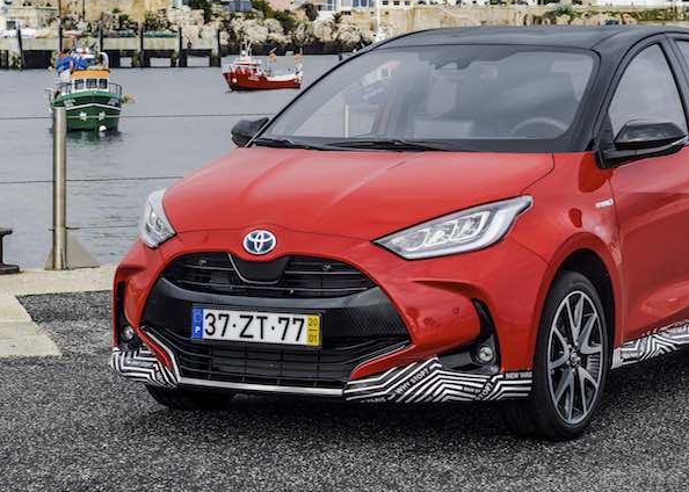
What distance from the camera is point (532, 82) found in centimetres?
767

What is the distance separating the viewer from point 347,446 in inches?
276

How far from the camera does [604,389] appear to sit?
7.45 metres

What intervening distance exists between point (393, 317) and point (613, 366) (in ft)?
3.90

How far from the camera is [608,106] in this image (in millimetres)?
7463

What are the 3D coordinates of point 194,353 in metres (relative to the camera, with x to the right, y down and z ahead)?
(-0.56, 0.40, 6.92)

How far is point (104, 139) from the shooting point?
75.7 metres

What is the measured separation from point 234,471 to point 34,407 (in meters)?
1.44

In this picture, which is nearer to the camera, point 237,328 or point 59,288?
point 237,328

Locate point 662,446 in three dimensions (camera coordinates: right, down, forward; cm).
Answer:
(123, 77, 706)

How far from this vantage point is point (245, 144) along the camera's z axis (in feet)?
26.4

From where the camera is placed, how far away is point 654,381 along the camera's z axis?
334 inches

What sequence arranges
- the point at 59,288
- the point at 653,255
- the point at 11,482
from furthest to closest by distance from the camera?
1. the point at 59,288
2. the point at 653,255
3. the point at 11,482

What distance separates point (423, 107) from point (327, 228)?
1.26 meters

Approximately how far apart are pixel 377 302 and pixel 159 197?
3.74 feet

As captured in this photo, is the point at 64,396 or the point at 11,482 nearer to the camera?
the point at 11,482

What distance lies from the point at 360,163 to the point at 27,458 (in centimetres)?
170

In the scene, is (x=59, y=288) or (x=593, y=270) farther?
(x=59, y=288)

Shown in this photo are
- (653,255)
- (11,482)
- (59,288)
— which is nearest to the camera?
(11,482)

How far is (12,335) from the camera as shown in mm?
9428

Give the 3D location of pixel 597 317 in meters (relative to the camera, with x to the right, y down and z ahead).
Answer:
(1.00, 0.28, 7.16)

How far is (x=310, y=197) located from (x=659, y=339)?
1.77m

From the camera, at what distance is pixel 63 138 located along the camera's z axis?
12.3 m
